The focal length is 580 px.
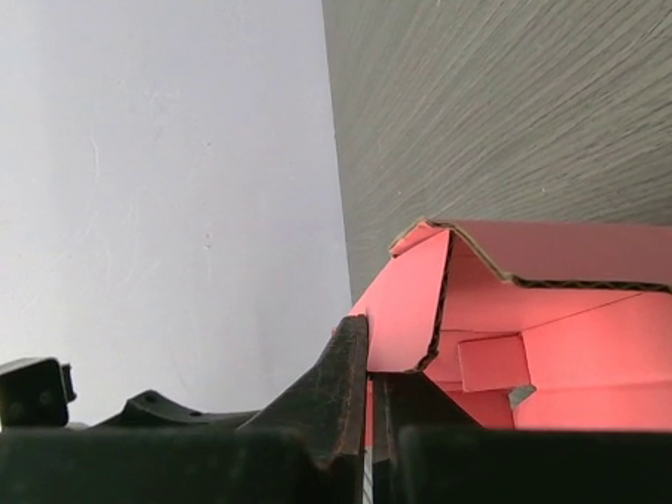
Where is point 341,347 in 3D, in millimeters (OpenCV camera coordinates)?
(1, 20, 123)

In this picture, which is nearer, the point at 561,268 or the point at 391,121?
the point at 561,268

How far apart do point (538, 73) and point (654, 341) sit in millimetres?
109

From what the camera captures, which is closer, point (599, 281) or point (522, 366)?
point (599, 281)

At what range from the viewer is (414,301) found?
0.357 feet

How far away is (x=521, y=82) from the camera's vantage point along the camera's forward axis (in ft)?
0.72

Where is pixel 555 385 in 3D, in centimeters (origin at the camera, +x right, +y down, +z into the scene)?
(7.2, 4.4, 18.4)

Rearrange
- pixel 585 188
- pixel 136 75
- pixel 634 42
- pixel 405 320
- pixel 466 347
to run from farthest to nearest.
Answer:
pixel 136 75 > pixel 466 347 > pixel 585 188 > pixel 634 42 > pixel 405 320

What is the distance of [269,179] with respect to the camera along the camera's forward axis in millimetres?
752

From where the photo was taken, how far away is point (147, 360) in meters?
0.72

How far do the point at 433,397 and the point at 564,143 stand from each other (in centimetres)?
13.1

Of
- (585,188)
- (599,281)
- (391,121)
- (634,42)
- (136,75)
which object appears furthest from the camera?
(136,75)

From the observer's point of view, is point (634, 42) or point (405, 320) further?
point (634, 42)

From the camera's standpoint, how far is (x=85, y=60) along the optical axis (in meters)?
0.73

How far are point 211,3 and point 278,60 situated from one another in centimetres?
10.8

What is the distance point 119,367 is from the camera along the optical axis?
72.1cm

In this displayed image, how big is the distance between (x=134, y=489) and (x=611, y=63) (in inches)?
6.78

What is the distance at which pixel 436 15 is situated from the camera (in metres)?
0.31

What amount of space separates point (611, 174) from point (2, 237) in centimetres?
72.3

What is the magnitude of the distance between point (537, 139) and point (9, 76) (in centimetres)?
70.9

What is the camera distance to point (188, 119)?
74.4cm

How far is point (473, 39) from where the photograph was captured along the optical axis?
0.26 metres

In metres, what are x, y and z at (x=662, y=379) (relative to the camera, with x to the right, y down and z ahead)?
(0.081, 0.032, 0.138)
